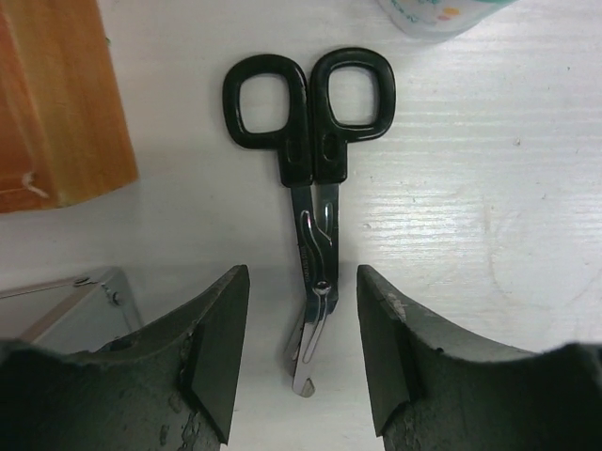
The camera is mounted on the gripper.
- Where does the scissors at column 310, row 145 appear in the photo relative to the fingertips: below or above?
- Above.
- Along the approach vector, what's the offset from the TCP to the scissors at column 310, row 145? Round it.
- Approximately 3 centimetres.
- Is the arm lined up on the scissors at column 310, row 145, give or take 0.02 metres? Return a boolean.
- False
